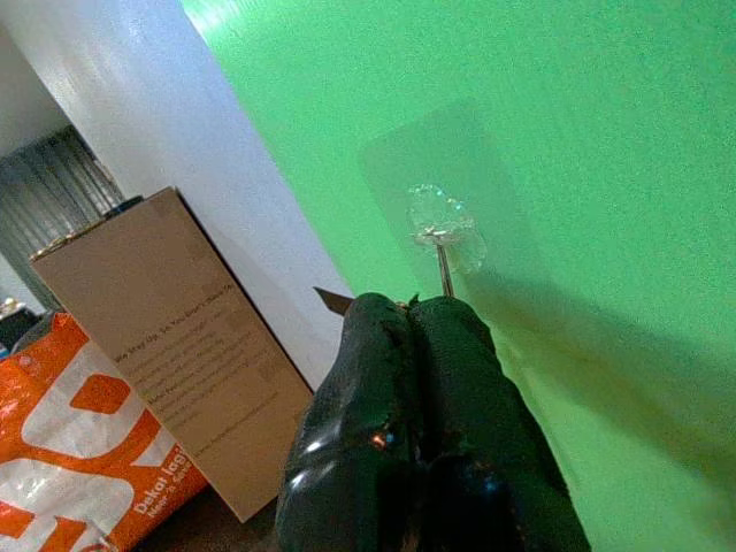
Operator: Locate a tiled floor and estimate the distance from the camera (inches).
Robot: Not in view.
